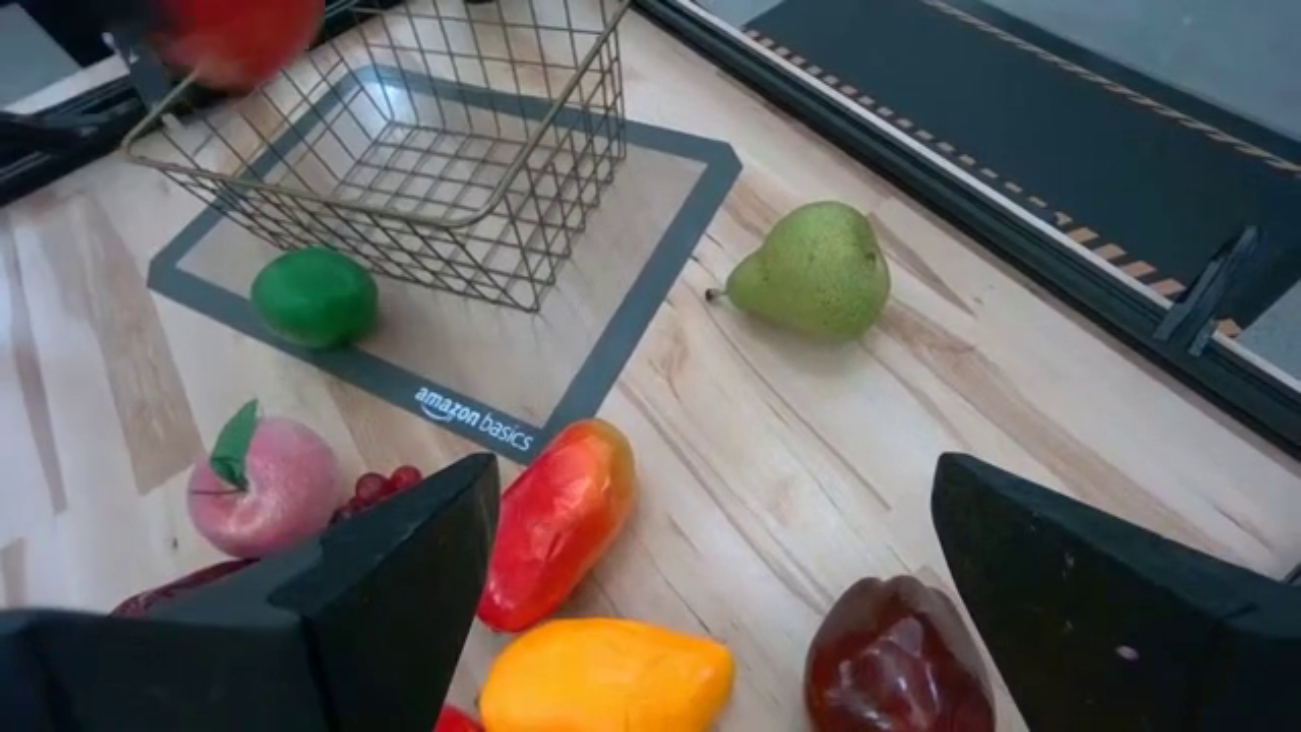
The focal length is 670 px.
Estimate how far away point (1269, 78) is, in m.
1.572
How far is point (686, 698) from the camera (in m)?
0.284
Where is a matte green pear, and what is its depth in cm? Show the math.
Position in the image: (810, 283)
Edge pixels: (769, 232), (869, 325)
Span in pixels = sqrt((869 - 769)^2 + (325 - 232)^2) = 137 px
Real span: about 7.8 cm
Distance = focal length * real span / span in pixels = 670 * 7.8 / 137 = 38.1 cm
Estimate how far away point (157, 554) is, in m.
0.403
